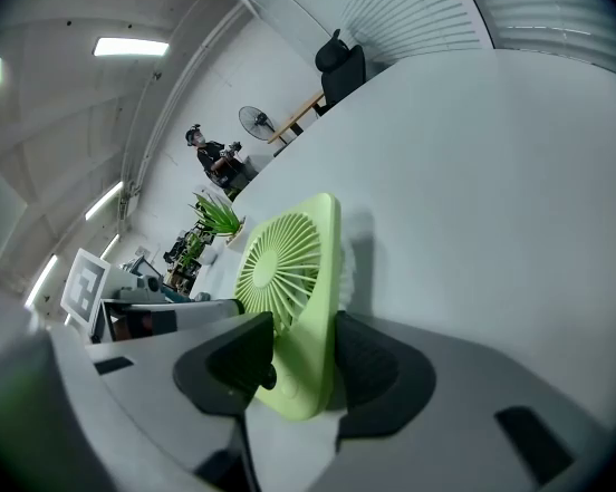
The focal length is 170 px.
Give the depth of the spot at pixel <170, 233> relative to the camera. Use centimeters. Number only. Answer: 474.3
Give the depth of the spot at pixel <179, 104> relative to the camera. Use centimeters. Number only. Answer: 226.3
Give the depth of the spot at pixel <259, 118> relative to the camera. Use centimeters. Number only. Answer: 242.5
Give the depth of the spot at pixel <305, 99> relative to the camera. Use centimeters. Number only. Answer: 250.0
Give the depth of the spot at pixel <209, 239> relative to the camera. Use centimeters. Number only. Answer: 411.2
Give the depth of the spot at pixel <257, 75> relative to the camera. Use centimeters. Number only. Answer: 212.6
